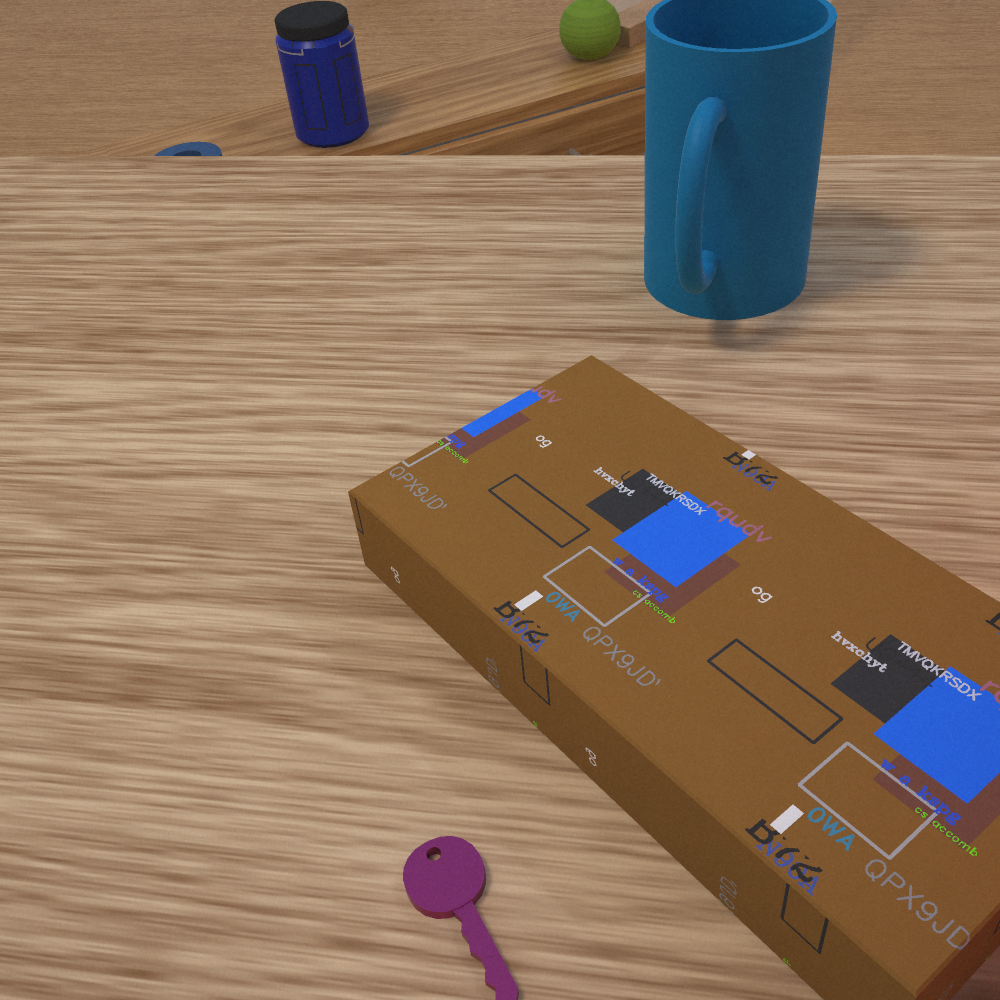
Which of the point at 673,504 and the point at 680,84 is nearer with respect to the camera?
the point at 673,504

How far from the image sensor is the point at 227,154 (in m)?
1.16

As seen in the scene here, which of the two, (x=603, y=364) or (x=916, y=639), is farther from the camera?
(x=603, y=364)

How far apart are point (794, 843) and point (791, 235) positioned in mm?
281

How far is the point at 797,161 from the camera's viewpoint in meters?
0.44

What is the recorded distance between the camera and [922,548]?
0.37m

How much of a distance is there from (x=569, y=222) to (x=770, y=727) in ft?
1.10

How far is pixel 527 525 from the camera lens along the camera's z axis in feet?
1.13

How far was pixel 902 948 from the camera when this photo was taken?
0.785 feet

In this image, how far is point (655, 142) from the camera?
45.0 cm

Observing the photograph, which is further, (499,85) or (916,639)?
(499,85)

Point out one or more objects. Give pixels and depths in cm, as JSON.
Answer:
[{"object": "mug", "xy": [747, 153], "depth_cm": 43.0}]

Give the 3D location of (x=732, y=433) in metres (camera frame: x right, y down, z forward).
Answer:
(0.088, -0.025, 0.425)

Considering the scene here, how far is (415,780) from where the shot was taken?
32.2 centimetres

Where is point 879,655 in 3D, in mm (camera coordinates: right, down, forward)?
(101, 41, 297)

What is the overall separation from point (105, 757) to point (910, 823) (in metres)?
0.23

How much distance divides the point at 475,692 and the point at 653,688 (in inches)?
2.72

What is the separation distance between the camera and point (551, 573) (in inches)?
12.96
